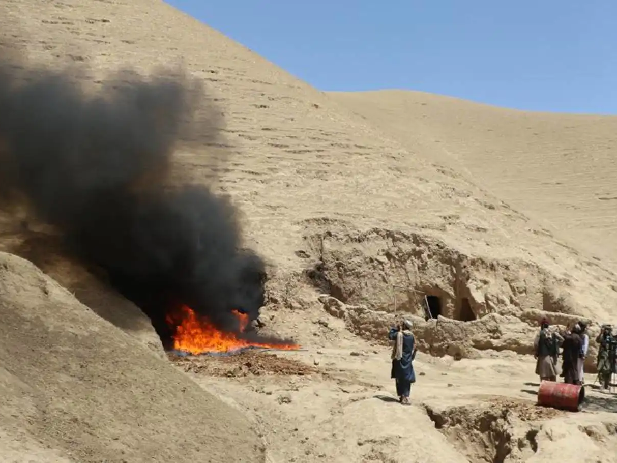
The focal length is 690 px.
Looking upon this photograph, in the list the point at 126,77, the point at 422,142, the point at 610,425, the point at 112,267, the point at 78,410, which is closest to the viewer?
the point at 78,410

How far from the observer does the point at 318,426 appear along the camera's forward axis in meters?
8.29

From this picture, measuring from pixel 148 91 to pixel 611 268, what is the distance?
44.3ft

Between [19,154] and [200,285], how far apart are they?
4.45 metres

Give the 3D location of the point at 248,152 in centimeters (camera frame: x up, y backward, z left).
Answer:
(222, -1950, 169)

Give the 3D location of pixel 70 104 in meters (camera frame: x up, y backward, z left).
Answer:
(2.77, -15.04, 5.19)

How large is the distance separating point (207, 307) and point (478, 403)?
653 cm

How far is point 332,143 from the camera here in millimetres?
20823

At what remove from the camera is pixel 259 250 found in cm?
1490

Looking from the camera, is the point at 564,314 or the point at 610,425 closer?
the point at 610,425

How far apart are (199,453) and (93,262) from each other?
738 cm

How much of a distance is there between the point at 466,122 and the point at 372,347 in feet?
104

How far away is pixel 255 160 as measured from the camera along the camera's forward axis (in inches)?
755

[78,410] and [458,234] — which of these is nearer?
[78,410]

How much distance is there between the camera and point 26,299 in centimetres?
639

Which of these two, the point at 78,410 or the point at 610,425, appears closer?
the point at 78,410

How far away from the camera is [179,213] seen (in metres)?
14.1

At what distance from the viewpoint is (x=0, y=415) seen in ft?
15.2

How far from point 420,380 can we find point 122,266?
19.8 feet

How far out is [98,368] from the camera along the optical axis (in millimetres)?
6051

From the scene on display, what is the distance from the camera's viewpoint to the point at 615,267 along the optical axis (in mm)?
20163

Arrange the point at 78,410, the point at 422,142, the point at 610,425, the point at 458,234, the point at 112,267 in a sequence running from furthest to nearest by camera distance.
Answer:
the point at 422,142 > the point at 458,234 > the point at 112,267 > the point at 610,425 > the point at 78,410

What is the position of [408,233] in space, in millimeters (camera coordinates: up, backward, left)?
(-39, -15405, -2215)
